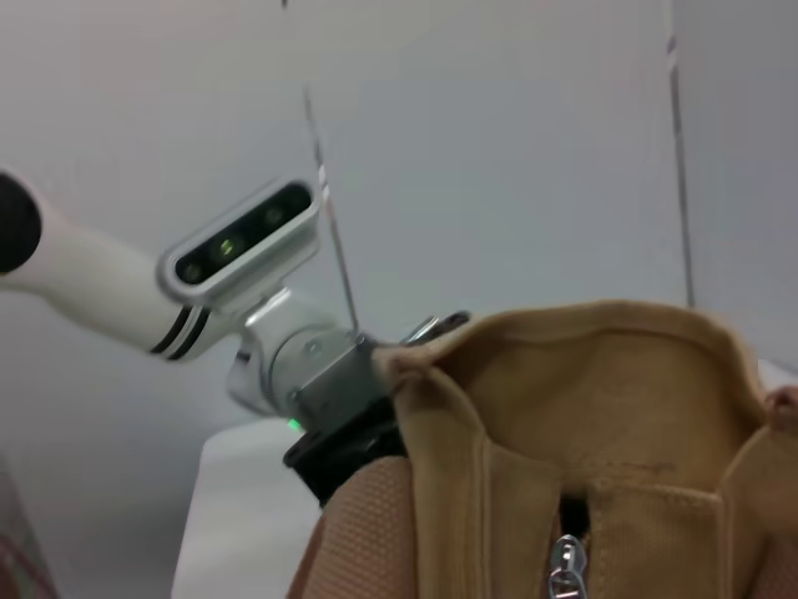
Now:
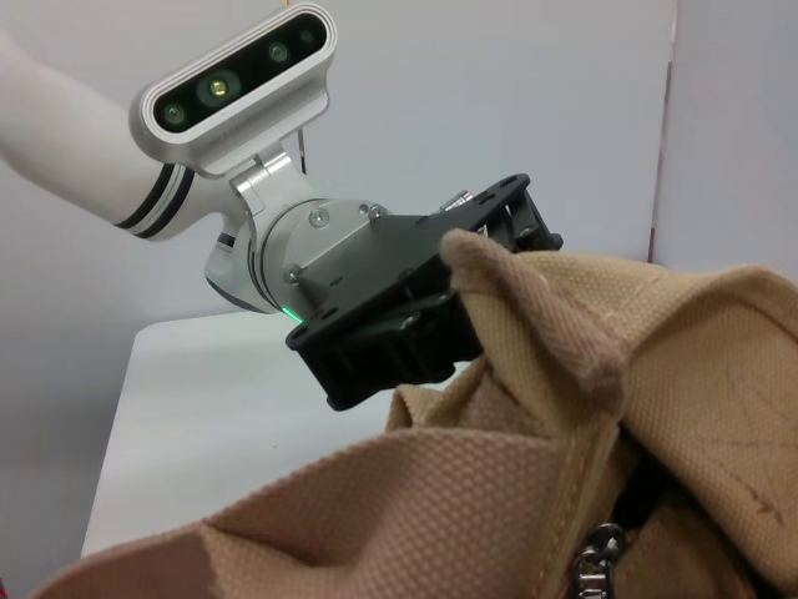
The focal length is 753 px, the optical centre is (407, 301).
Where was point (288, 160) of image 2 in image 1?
[289, 293]
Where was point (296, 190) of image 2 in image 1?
[295, 320]
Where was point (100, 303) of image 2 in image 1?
[169, 415]
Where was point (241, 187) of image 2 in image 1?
[251, 320]
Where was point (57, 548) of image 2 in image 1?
out of view
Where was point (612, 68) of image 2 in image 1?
[626, 156]
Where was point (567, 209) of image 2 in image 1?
[601, 290]
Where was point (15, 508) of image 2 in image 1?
out of view
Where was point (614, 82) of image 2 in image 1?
[630, 170]
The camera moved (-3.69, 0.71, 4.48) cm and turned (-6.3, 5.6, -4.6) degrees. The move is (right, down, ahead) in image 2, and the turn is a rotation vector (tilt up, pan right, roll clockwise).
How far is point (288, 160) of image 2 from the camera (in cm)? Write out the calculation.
Match in image 1: (289, 293)
Lens distortion: small
With the camera's turn undone = (289, 293) rotated by (6.3, -5.6, 4.6) degrees = (215, 196)
Shift in x = 215 - 288 = -73 px
Pixels from centre = 215 - 407 = -192 px
Depth = (focal length × move right - pixels from centre × move ahead) / shift = (753 × (-3.69) - (-192) × 4.48) / (-73) = (-2778.57 - (-860.16)) / (-73) = -1918.41 / (-73) = 26.3 cm
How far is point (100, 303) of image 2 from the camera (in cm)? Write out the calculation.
Match in image 1: (169, 415)
Lens distortion: small
With the camera's turn undone = (169, 415) rotated by (6.3, -5.6, 4.6) degrees = (82, 311)
Shift in x = 82 - 100 = -18 px
Pixels from centre = 82 - 407 = -325 px
Depth = (focal length × move right - pixels from centre × move ahead) / shift = (753 × (-3.69) - (-325) × 4.48) / (-18) = (-2778.57 - (-1456)) / (-18) = -1322.57 / (-18) = 73.5 cm
